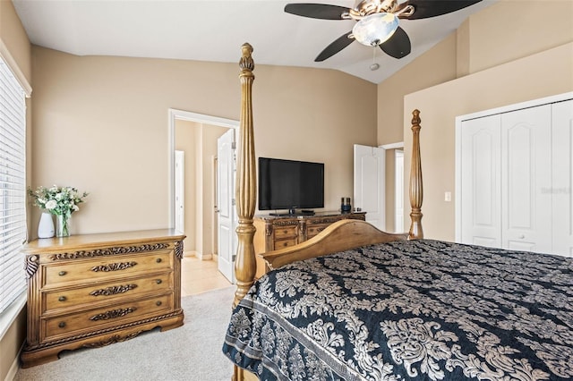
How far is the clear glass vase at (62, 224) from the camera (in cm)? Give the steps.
Opposite edges: (62, 214), (62, 237)
Actual size ≈ 20.9 cm
Apparent size = 237 - 214 = 23 px
Focal length ≈ 280 px
Distance from the camera = focal length · actual size / apparent size = 280 · 20.9 / 23 = 254.4 cm
